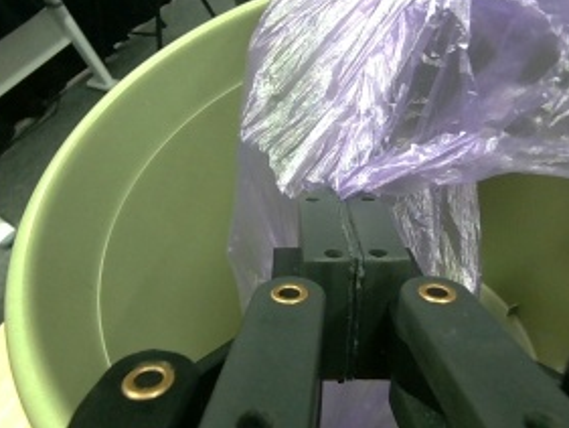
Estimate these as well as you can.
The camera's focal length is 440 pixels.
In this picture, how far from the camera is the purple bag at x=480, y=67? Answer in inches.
About 4.3 inches.
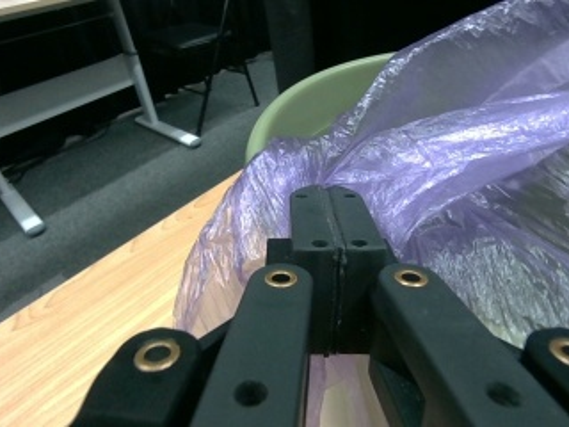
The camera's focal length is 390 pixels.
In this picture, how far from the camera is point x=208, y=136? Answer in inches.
About 76.5 inches.
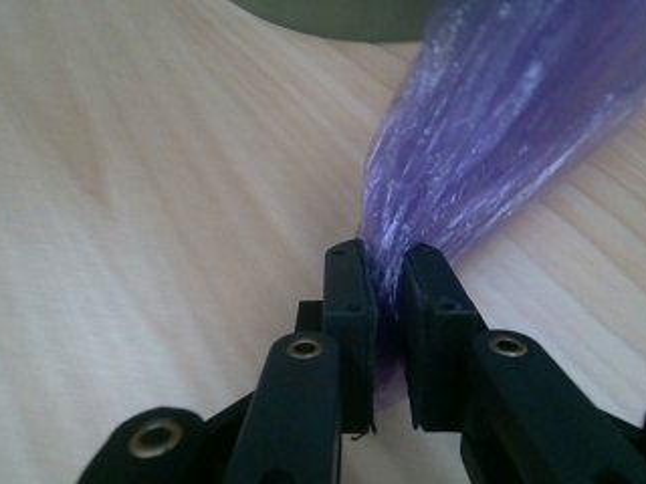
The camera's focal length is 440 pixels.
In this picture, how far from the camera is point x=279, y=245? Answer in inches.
About 5.1 inches.
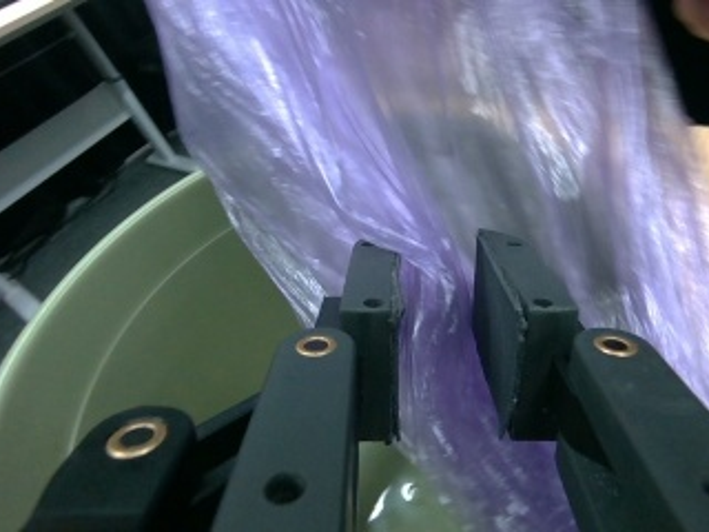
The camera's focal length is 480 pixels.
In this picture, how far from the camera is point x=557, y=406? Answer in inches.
About 3.1 inches.
